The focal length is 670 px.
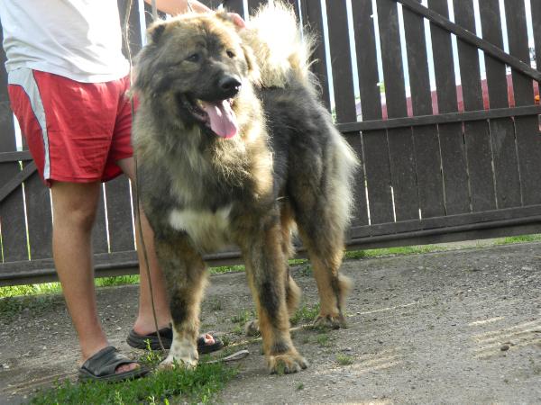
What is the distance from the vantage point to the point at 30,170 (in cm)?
492

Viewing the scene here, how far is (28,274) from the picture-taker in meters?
4.94

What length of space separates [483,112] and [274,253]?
2.68 metres

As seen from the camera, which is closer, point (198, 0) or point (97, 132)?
point (97, 132)

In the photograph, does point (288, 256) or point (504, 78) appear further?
point (504, 78)

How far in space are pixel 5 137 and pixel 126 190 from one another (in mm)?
965

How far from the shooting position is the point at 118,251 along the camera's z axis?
16.5 feet

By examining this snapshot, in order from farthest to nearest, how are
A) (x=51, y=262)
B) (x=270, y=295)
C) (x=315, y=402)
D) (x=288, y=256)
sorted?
(x=51, y=262), (x=288, y=256), (x=270, y=295), (x=315, y=402)

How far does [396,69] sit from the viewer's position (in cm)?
511

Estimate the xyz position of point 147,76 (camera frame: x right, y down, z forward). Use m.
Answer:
(-0.57, -0.58, 3.06)

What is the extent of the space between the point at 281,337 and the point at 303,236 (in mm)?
856

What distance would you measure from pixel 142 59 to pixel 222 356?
152 centimetres

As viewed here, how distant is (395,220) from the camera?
5.17m

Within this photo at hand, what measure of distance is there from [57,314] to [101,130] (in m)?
2.03

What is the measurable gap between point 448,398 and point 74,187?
1.95 metres

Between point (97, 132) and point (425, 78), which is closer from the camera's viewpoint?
point (97, 132)

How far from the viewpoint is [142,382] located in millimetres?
2928

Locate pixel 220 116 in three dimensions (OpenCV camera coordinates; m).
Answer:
(-0.22, -0.38, 2.97)

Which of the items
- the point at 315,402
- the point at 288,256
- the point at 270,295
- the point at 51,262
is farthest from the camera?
the point at 51,262

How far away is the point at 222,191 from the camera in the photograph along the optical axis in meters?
3.08

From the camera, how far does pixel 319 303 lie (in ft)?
13.4

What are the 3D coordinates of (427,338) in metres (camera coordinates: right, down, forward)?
(0.77, 0.67, 3.28)

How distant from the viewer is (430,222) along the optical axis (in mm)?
5133
